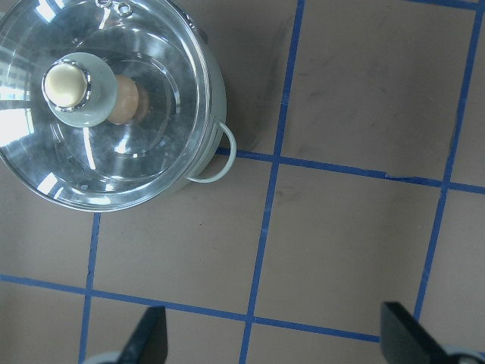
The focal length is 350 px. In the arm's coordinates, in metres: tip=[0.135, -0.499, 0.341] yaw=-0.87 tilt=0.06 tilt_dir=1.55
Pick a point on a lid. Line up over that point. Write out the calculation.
Lid: pixel (83, 61)
Spot straight below the gripper: (265, 210)
Gap right in the picture ≈ -0.160 m
Gap up in the picture ≈ 0.160 m
Picture right, in the arm's axes = (cos(yaw), sin(yaw)) = (cos(-0.87), sin(-0.87)) = (0.645, -0.764)
Picture up, in the arm's axes = (-sin(yaw), cos(yaw)) = (0.764, 0.645)
Move = gap right · picture right + gap up · picture up = -0.160 · (0.645, -0.764) + 0.160 · (0.764, 0.645) = (0.019, 0.225) m
New position = tip + move = (0.135, -0.499) + (0.019, 0.225) = (0.154, -0.274) m
Length of the move = √(0.019² + 0.225²) = 0.226 m
Lined up already (within 0.02 m)? 0.226 ≥ 0.02, so no
